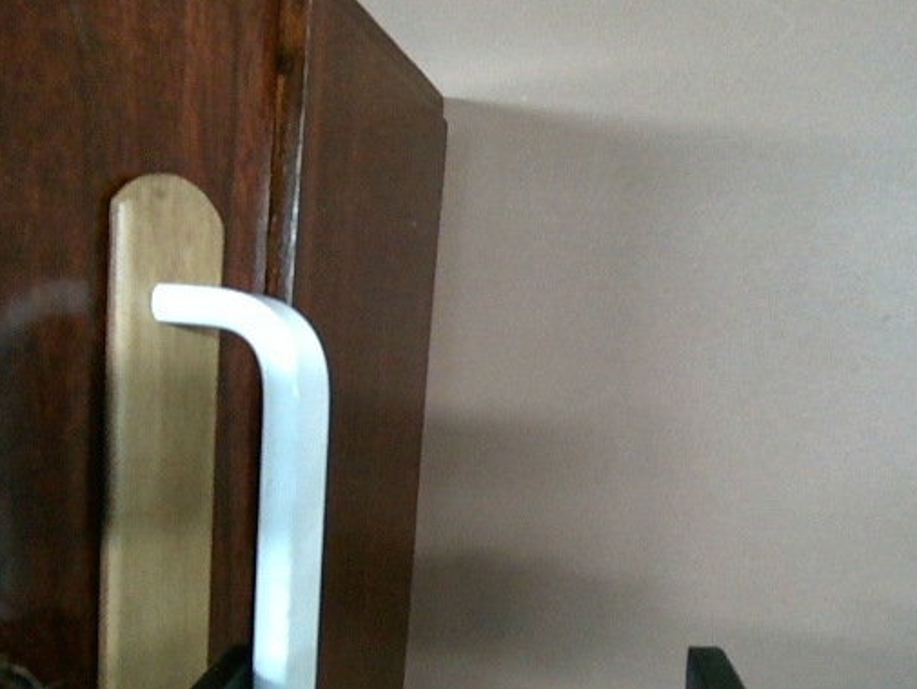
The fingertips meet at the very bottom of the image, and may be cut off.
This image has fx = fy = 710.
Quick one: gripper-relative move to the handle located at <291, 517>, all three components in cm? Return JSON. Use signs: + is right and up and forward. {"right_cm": -3.3, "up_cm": 4.6, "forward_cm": -2.7}
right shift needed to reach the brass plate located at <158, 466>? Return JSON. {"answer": false}
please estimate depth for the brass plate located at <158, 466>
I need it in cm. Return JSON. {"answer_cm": 14.1}
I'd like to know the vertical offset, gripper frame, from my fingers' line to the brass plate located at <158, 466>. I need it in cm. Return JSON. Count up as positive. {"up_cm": 5.4}
